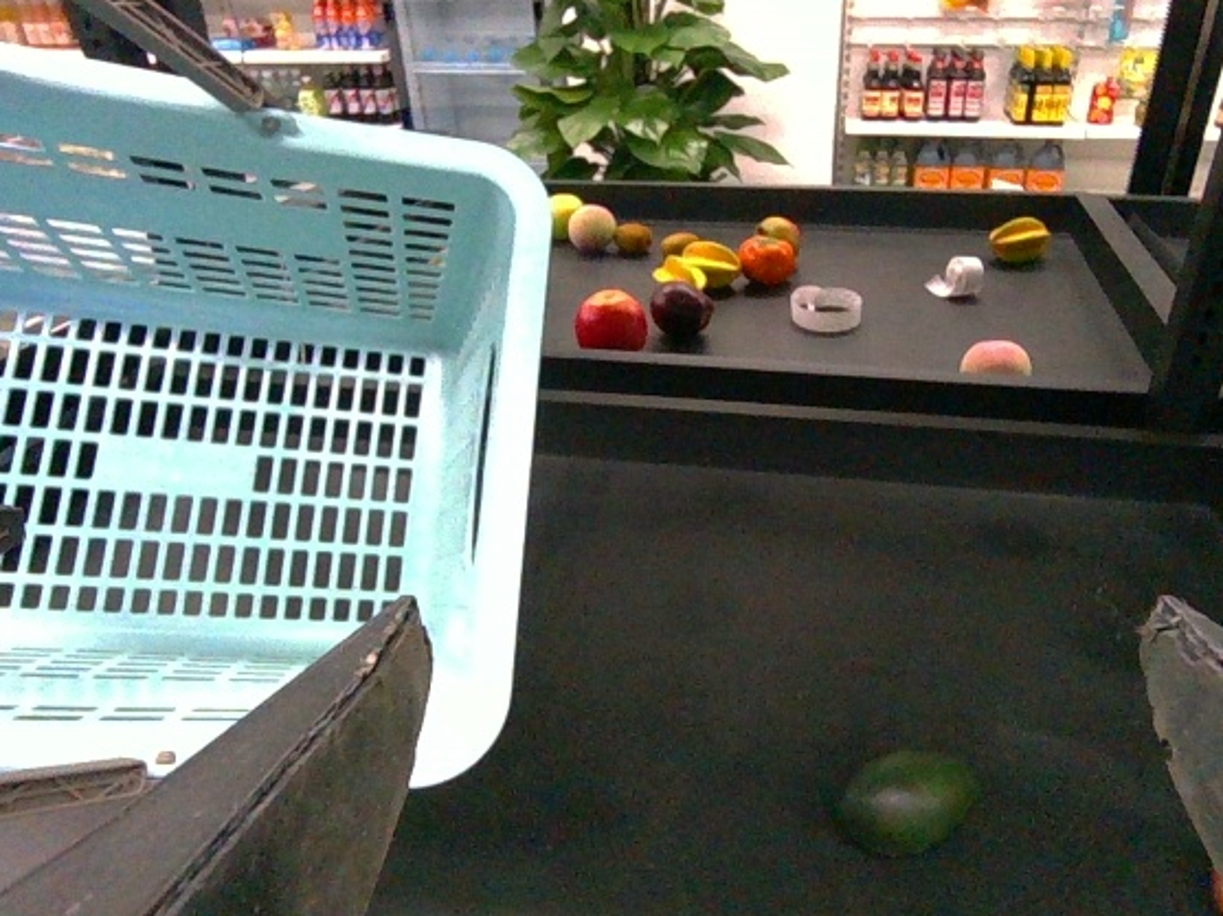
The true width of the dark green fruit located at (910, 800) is 0.079 meters.
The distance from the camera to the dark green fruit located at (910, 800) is 0.533 meters.
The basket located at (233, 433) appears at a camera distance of 0.528 meters.
